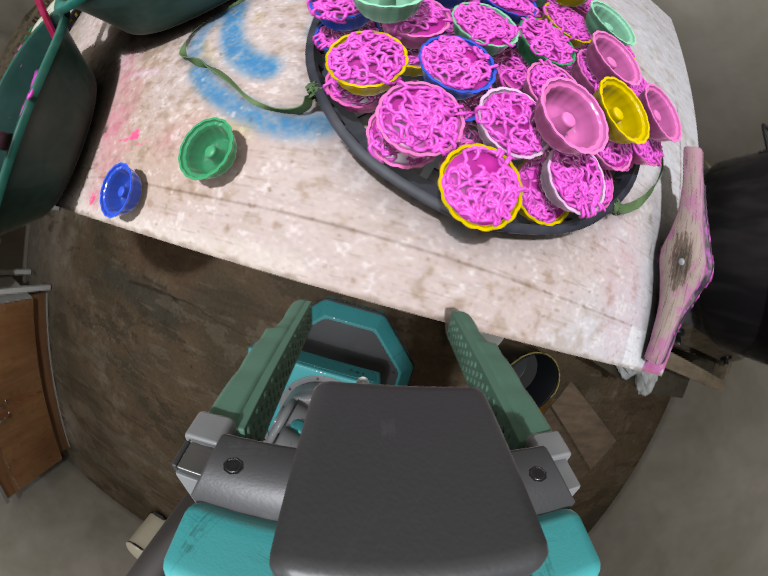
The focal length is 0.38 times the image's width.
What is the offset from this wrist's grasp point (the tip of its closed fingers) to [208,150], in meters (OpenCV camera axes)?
(-0.154, -0.140, 0.036)

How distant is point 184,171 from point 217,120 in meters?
0.05

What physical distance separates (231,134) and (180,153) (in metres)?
0.06

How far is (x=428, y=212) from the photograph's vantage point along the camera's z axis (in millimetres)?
233

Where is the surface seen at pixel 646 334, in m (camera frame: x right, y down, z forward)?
(0.327, 0.058, 0.252)

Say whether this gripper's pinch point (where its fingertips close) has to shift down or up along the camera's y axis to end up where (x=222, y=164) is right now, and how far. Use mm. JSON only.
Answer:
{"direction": "up", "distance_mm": 119}

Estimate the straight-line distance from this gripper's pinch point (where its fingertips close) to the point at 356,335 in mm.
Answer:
689

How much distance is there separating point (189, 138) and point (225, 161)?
56mm

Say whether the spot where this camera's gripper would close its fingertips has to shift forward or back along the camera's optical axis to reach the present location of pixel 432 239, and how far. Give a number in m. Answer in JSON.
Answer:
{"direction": "forward", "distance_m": 0.067}

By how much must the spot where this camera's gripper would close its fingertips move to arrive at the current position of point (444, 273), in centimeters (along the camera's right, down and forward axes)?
(5.2, -3.0, 7.0)

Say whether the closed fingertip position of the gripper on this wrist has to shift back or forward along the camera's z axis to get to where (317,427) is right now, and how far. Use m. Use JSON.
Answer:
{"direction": "back", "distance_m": 0.130}

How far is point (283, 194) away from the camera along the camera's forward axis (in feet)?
0.75

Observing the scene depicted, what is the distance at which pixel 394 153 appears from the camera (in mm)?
193

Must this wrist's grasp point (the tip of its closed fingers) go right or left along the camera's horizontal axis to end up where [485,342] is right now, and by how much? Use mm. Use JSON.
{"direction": "right", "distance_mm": 50}

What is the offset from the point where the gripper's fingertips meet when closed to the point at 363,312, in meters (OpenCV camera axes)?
(-0.060, 0.056, 0.700)

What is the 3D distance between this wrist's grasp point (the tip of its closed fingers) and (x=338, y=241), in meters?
0.09

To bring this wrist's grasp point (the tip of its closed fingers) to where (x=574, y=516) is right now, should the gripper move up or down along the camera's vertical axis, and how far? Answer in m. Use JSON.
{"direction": "down", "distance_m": 0.029}

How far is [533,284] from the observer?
241mm

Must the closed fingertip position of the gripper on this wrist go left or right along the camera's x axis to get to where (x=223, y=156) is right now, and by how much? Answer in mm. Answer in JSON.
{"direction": "left", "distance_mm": 146}

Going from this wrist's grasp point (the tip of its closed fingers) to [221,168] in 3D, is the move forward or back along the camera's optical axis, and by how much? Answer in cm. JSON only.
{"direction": "forward", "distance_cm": 3.6}
